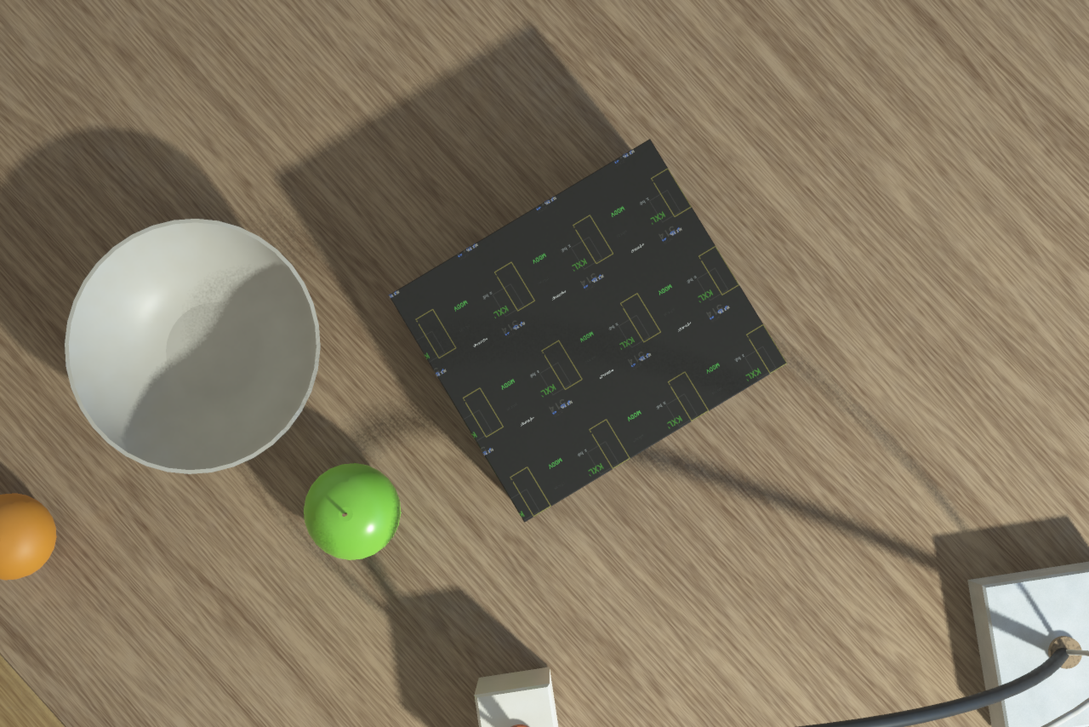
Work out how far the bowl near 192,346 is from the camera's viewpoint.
106.2 centimetres.
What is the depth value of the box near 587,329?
97.6 centimetres.
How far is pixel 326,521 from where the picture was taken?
99.3 centimetres.
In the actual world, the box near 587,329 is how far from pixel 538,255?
6.6 centimetres.
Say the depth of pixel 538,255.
97.9 centimetres.
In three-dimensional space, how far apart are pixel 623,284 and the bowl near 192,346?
35.5 centimetres.
